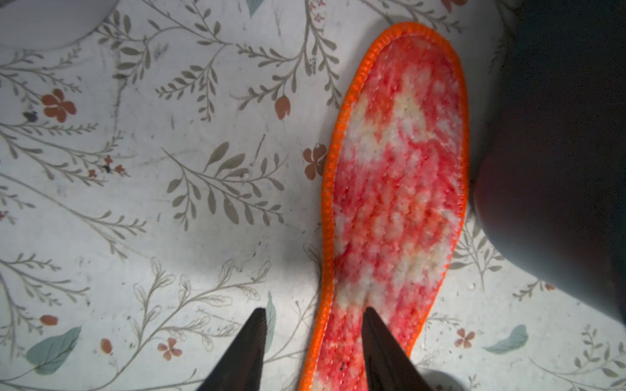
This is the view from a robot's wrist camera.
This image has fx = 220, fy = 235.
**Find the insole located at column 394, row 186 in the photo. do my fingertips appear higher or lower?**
In the photo, the fingertips appear lower than the insole located at column 394, row 186.

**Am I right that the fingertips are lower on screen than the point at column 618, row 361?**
No.

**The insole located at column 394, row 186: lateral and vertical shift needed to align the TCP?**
Just 0.041 metres right and 0.042 metres up.

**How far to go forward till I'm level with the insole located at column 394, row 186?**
Looks like 0.039 metres.

